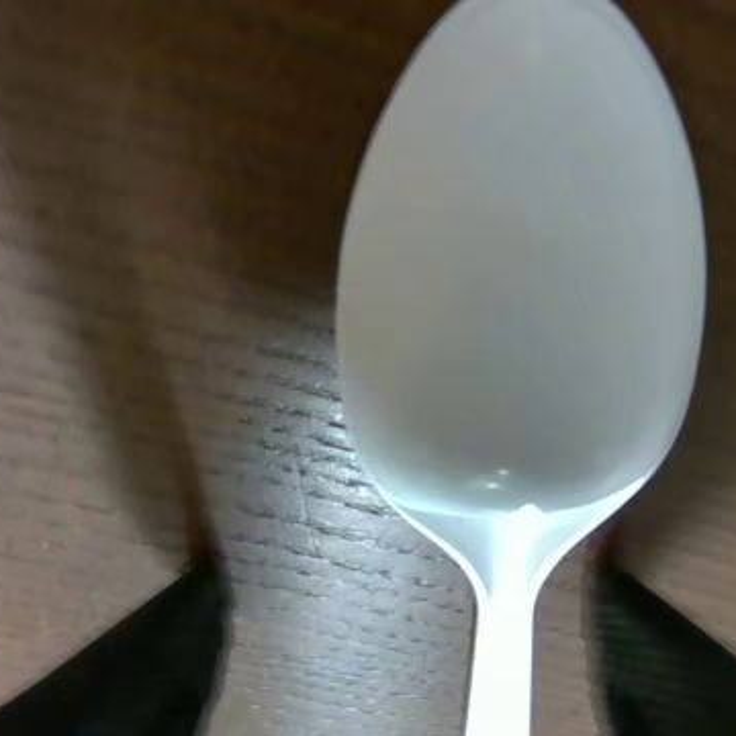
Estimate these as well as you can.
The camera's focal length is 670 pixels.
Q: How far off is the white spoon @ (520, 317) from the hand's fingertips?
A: 2.0 in
